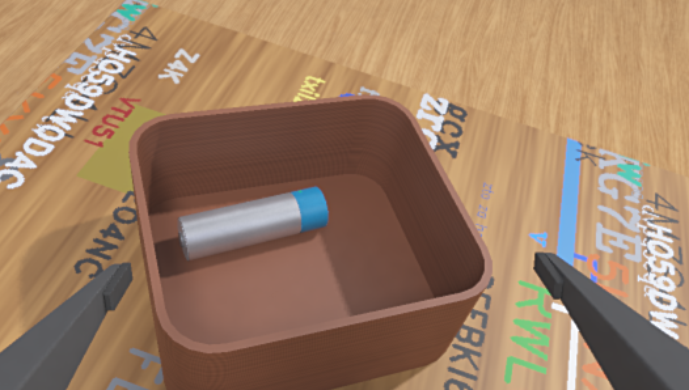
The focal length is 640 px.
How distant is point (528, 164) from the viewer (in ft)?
1.28

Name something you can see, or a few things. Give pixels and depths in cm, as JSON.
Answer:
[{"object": "bin", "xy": [305, 275], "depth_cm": 31.0}, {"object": "battery", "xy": [252, 223], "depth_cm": 30.1}]

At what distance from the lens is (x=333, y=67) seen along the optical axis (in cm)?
42.0

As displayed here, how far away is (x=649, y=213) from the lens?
0.38 meters

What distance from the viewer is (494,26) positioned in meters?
2.19

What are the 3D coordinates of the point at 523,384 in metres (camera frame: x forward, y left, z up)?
(0.295, -0.081, -0.086)

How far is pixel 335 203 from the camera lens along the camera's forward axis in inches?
13.47

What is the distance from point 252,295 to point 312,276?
0.101 ft

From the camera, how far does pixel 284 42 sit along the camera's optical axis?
6.379ft

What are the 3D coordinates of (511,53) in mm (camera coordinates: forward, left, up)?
(2105, -541, 462)

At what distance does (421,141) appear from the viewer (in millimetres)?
304

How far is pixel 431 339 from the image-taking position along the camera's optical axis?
0.887 feet
